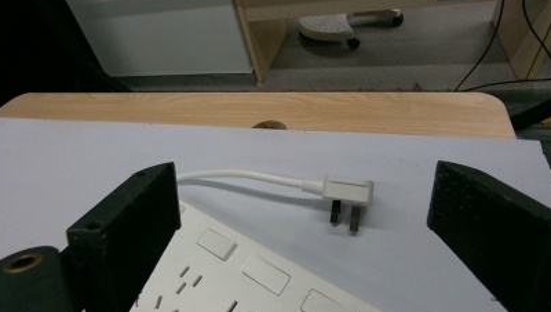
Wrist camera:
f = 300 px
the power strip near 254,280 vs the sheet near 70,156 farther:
The sheet.
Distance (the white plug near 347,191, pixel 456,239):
12 centimetres.
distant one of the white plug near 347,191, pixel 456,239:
The white plug near 347,191.
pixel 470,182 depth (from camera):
8 centimetres.
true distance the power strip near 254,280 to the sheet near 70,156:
31 centimetres.
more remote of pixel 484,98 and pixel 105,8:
Pixel 105,8.
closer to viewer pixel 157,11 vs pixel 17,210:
Pixel 17,210.
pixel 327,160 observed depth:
28 centimetres.
